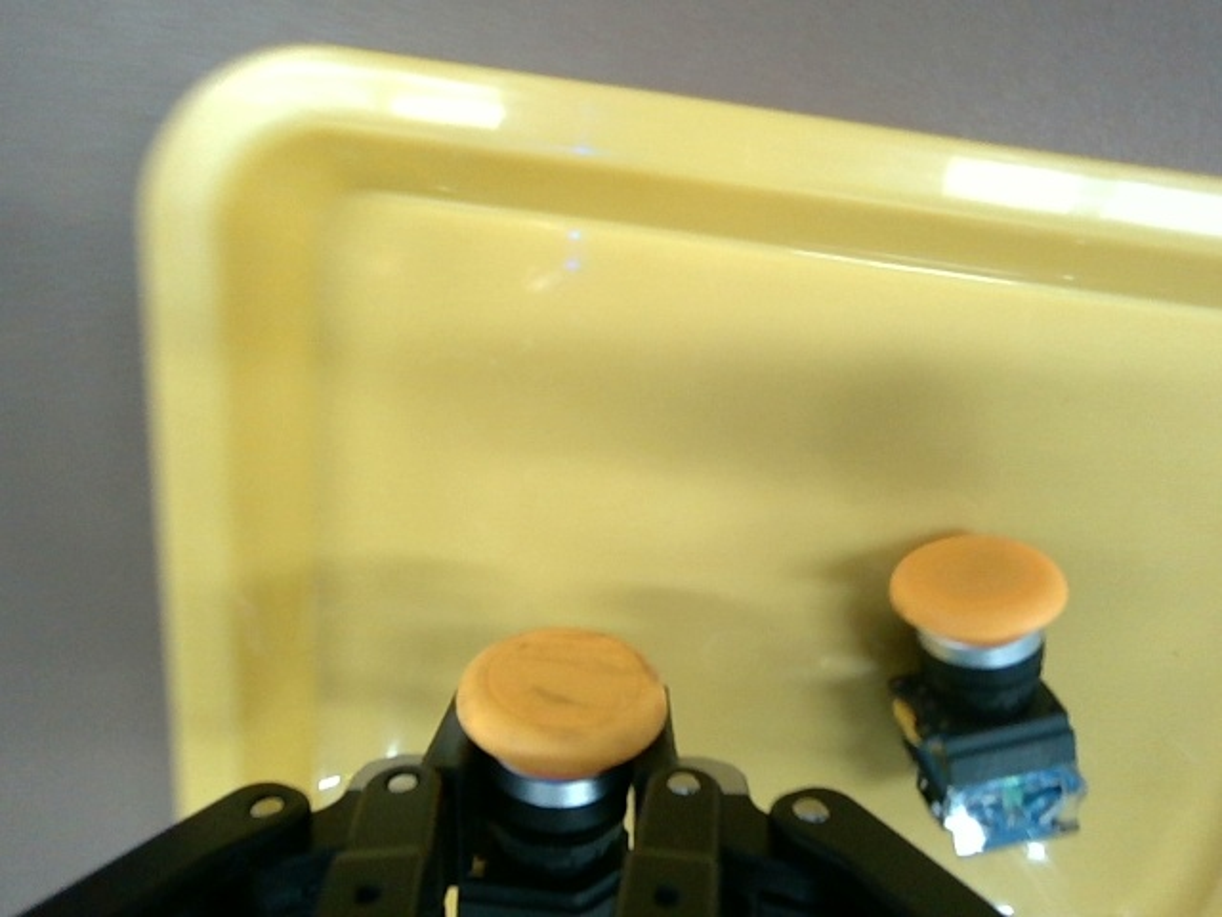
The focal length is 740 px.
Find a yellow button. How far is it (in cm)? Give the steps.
Pixel: (562, 702)
Edges: (457, 703), (667, 703)
Size in pixels = 667 - 457 = 210 px
Actual size: about 3.8 cm
Depth = focal length * actual size / size in pixels = 740 * 3.8 / 210 = 13.4 cm
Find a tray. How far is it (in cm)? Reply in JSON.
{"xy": [520, 352], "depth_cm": 17.8}
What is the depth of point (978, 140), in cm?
16.7
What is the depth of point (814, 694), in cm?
21.0
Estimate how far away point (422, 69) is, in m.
0.138
